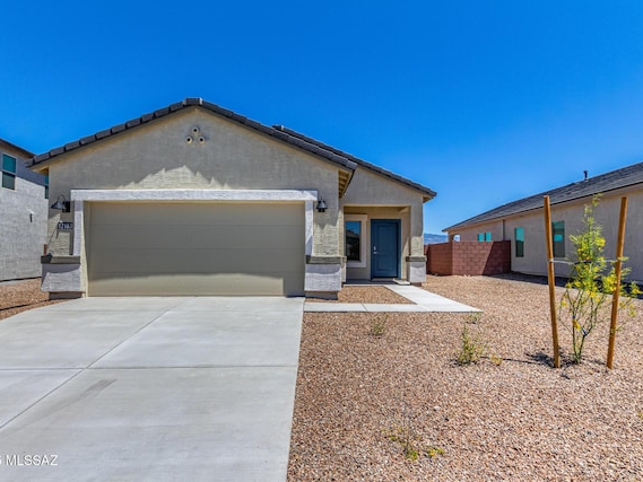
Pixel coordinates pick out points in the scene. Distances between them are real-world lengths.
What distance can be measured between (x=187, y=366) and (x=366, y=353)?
237 cm

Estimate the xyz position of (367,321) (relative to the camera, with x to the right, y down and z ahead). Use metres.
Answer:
(0.88, 1.52, 6.37)

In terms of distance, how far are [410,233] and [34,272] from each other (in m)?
16.0

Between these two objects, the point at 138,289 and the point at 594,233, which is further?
the point at 138,289

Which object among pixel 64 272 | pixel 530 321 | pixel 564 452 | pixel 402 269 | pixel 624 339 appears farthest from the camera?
pixel 402 269

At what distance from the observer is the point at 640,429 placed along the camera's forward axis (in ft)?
9.58

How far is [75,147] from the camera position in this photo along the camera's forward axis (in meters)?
8.38

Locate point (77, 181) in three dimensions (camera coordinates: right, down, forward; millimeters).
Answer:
(-6234, -1529, 8597)

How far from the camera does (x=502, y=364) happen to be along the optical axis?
4.33 m

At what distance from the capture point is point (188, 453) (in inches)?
103

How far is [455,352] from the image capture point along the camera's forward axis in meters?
4.70

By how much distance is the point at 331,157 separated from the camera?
8570 mm

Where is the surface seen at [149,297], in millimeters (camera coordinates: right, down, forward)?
(-4423, 1456, 8664)

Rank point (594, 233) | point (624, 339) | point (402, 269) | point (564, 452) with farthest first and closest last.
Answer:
point (402, 269) > point (624, 339) > point (594, 233) > point (564, 452)

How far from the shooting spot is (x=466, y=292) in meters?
11.0

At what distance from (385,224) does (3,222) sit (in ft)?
49.3

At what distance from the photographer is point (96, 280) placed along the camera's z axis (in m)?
8.71

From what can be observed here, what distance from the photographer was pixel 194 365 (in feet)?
14.2

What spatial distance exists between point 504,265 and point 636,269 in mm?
6989

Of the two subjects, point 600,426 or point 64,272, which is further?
point 64,272

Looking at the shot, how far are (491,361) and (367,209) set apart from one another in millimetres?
9651

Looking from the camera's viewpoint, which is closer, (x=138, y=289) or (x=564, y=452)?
(x=564, y=452)

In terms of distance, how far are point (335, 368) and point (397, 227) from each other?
10.4 m
